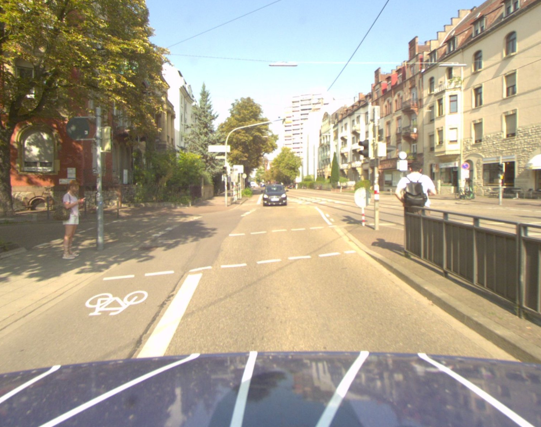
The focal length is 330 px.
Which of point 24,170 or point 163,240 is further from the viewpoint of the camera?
point 24,170

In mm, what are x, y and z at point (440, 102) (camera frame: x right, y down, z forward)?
(18482, -12302, 36214)

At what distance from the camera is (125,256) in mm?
8089

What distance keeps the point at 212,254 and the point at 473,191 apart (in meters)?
27.0

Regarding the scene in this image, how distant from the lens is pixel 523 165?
2743cm

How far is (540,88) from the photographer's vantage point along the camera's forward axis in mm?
25343

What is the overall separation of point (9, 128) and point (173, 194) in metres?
11.3

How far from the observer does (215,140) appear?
35.4m

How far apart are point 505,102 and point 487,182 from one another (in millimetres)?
7254

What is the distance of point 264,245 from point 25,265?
563 centimetres

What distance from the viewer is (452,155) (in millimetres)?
35315

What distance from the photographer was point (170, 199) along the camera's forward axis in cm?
2112

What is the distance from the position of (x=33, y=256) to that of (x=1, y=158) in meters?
8.71

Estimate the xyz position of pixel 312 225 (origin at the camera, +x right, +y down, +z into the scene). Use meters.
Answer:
(1.54, 0.43, 12.76)

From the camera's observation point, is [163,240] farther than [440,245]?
Yes

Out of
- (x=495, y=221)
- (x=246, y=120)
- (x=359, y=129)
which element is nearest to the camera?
(x=495, y=221)

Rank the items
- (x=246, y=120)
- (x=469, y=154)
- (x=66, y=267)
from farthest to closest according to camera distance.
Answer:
(x=246, y=120)
(x=469, y=154)
(x=66, y=267)

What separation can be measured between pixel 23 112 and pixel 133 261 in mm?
10913

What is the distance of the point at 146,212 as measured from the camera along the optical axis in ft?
58.8

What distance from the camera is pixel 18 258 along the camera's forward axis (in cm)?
743

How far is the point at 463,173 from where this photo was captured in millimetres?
34370

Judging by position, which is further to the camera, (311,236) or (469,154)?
(469,154)

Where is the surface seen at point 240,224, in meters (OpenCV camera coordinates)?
(-1.27, 0.42, 13.27)
